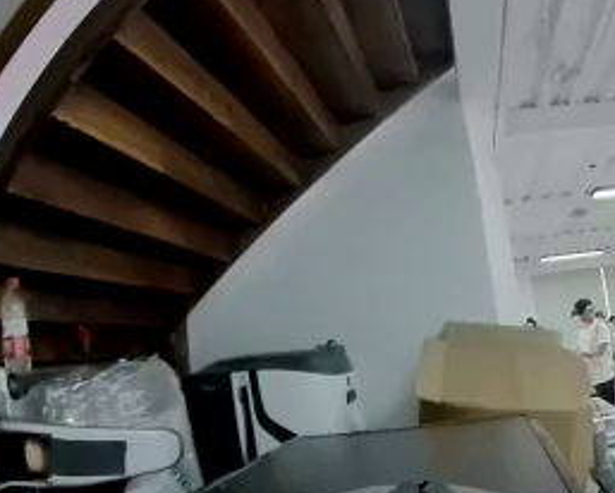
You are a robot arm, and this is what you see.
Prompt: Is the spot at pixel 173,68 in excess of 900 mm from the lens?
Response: Yes.

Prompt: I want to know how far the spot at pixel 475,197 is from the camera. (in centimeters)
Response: 169.8 cm.

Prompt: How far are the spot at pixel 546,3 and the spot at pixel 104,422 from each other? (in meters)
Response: 2.328 m.

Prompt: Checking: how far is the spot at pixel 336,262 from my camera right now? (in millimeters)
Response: 1854 mm.

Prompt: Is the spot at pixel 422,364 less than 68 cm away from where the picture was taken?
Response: No.

